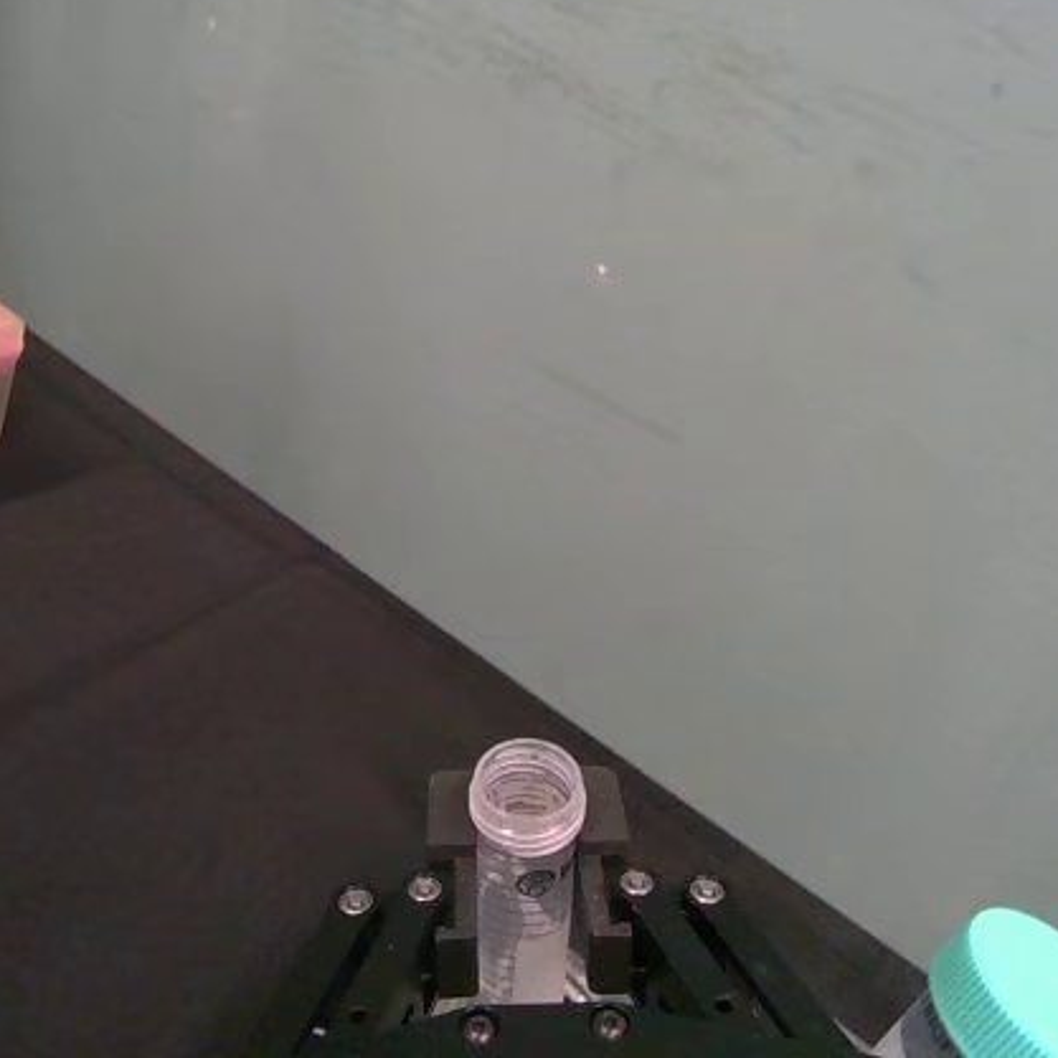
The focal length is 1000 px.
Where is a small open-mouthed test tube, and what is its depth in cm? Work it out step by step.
Position in the image: (531, 805)
Opposite edges: (478, 870), (574, 870)
Size in the image = 574 - 478 = 96 px
True size ≈ 1.4 cm
Depth = focal length × true size / size in the image = 1000 × 1.4 / 96 = 14.6 cm
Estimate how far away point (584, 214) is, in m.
0.697
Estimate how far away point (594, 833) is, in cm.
14.6
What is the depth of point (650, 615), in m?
0.758
